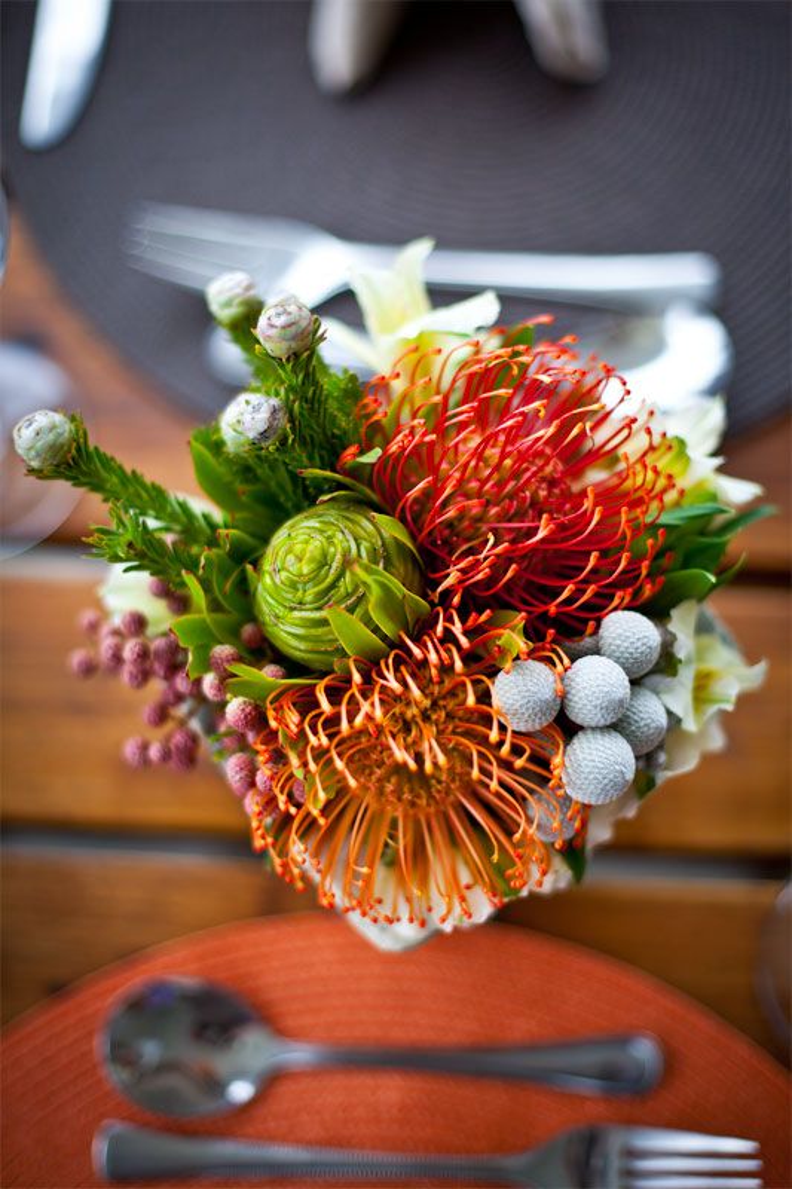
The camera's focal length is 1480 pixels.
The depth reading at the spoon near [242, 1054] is 47 cm.
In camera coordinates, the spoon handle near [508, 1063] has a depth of 47 cm.
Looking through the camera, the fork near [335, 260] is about 52 cm away.
